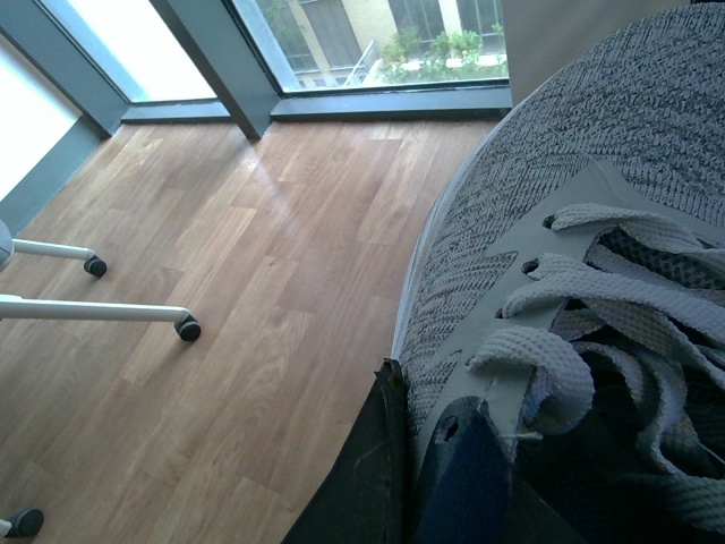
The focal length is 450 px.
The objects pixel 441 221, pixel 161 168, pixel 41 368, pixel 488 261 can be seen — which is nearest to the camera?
pixel 488 261

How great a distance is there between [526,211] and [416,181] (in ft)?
3.118

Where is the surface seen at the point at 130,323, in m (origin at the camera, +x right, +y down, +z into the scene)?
(-0.574, 0.112, 1.116)

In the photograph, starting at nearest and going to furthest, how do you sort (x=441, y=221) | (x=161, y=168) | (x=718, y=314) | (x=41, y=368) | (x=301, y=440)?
(x=718, y=314)
(x=441, y=221)
(x=301, y=440)
(x=41, y=368)
(x=161, y=168)

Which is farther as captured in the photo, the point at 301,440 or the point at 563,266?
the point at 301,440

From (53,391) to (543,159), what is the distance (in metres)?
1.272

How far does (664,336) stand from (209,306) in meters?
1.048

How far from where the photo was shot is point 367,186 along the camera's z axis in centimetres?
108.9

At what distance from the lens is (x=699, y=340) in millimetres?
84

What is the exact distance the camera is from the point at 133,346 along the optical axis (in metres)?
1.065

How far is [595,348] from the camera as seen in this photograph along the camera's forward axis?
86 mm

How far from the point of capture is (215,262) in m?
1.130

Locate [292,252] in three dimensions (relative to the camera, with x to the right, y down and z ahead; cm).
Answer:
(-16.1, -6.1, 104.9)

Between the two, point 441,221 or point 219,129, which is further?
point 219,129

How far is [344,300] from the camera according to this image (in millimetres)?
909

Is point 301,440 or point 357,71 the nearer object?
point 301,440

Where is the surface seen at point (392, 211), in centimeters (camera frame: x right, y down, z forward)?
(6.7, -14.9, 100.6)

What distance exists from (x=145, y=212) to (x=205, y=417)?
79.6cm

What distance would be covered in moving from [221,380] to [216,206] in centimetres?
55.8

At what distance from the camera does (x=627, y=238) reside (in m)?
0.090

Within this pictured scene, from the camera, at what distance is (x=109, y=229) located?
1.415 meters

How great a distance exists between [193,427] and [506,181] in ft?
2.922

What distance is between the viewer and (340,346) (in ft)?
2.787
